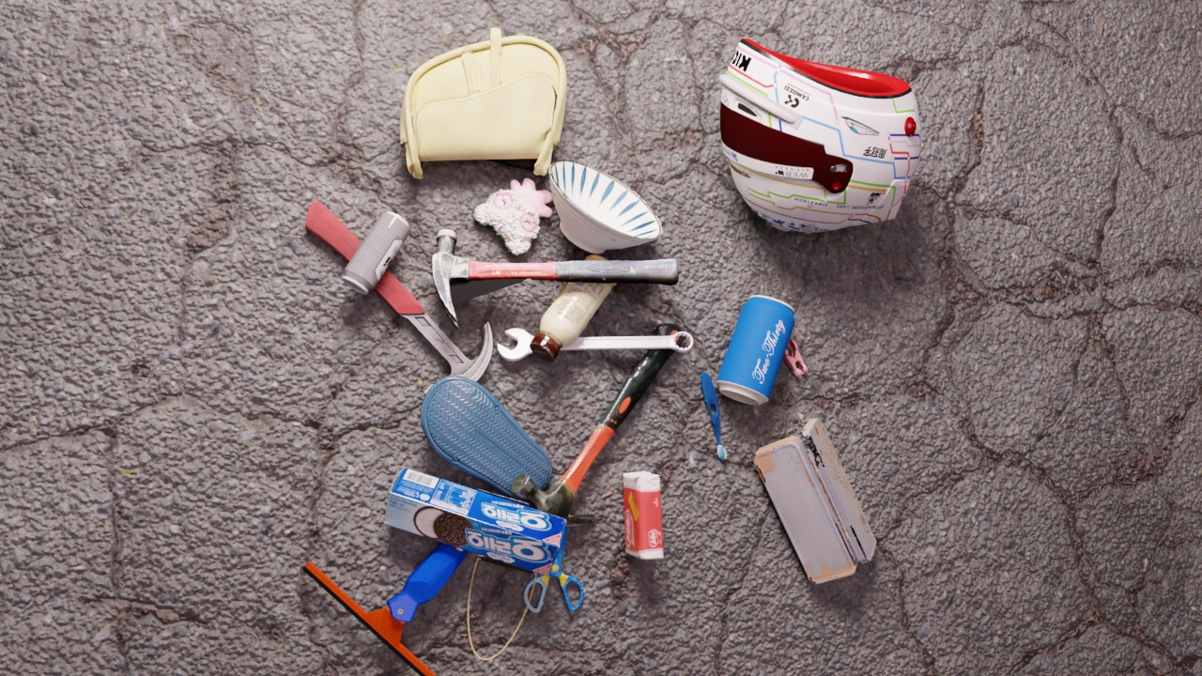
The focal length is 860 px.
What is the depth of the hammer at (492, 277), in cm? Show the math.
Opposite edges: (436, 252), (676, 283)
Actual span parallel to the image plane ≈ 32.1 cm
Span in the image = √((676 − 436)² + (283 − 252)²) = 242 px
Depth = focal length × actual span / span in the image = 860 × 32.1 / 242 = 114.1 cm
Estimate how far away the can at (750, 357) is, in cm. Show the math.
Opposite edges: (773, 298), (738, 401)
Actual span parallel to the image plane ≈ 15.7 cm
Span in the image = √((773 − 738)² + (401 − 298)²) = 109 px
Depth = focal length × actual span / span in the image = 860 × 15.7 / 109 = 123.9 cm
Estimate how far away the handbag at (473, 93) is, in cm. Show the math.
Opposite edges: (402, 103), (566, 103)
Actual span parallel to the image plane ≈ 22.2 cm
Span in the image = 566 − 402 = 164 px
Depth = focal length × actual span / span in the image = 860 × 22.2 / 164 = 116.4 cm
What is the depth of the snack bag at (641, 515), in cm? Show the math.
Opposite edges: (641, 471), (644, 560)
Actual span parallel to the image plane ≈ 12.1 cm
Span in the image = √((644 − 641)² + (560 − 471)²) = 89 px
Depth = focal length × actual span / span in the image = 860 × 12.1 / 89 = 116.9 cm
